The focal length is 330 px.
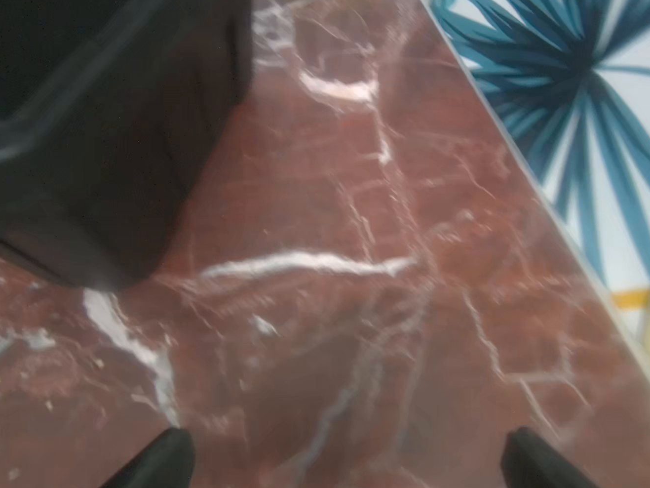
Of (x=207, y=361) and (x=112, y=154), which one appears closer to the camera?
(x=112, y=154)

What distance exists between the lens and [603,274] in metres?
0.280

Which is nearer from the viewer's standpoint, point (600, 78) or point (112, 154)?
point (112, 154)

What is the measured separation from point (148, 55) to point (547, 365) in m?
0.247

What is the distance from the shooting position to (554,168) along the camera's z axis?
308 millimetres

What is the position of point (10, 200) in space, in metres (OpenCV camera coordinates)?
(-0.081, -0.010, 0.092)

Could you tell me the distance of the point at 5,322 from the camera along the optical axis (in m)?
0.174

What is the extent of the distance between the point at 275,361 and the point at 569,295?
0.202m

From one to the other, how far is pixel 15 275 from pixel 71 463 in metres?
0.096

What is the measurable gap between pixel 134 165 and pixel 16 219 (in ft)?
0.169

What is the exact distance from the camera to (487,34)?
0.357 metres

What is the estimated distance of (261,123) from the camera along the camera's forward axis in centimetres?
25.3

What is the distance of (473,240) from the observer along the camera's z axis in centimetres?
22.9

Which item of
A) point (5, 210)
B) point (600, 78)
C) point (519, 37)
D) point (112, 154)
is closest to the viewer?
point (5, 210)

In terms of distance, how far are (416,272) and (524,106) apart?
0.235m

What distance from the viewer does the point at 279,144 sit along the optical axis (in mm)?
246

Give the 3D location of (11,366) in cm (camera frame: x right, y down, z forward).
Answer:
(-14.8, 5.4, 16.6)

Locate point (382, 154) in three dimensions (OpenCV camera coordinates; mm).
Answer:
(45, -63, 254)

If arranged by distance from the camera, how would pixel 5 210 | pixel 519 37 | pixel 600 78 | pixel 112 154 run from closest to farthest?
pixel 5 210
pixel 112 154
pixel 600 78
pixel 519 37

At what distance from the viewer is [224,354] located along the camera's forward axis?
17.8 centimetres

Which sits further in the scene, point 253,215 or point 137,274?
point 253,215

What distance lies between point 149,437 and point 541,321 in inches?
9.10

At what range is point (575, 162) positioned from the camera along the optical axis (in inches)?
11.32
